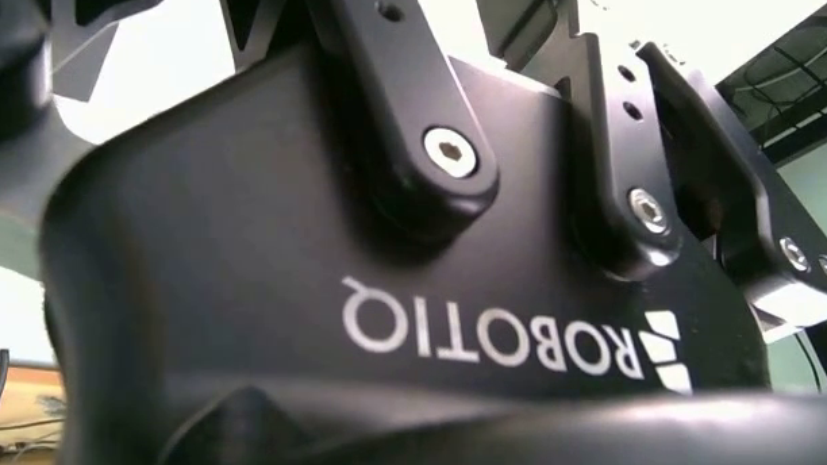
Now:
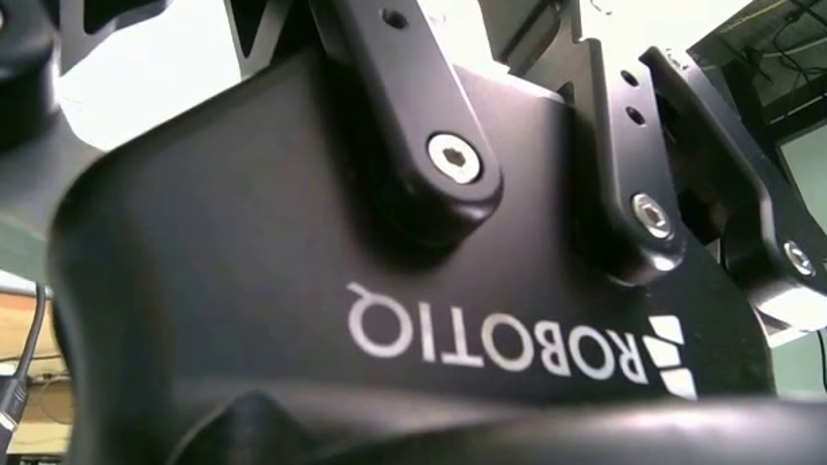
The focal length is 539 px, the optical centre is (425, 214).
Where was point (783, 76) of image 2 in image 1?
[756, 108]
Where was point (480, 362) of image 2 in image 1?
moved
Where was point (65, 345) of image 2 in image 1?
on the gripper
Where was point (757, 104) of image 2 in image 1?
hidden
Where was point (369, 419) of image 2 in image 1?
moved
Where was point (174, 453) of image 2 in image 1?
on the gripper
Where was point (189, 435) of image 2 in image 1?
on the gripper
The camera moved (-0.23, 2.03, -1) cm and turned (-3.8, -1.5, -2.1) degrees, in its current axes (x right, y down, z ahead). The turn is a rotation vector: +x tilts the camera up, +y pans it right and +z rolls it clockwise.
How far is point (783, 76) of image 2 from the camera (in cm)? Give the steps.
Match in image 1: (756, 108)
Lens distortion: small
Corrected for the turn = (756, 108) rotated by (3.8, 1.5, 2.1) degrees = (785, 81)
Shift in y = 81 - 76 = 5 px, too small to triangulate
Depth by eye ~ 141.8 cm
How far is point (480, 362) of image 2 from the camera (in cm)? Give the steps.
Match in image 1: it moved, so can't triangulate
Depth by eye ~ 6.8 cm
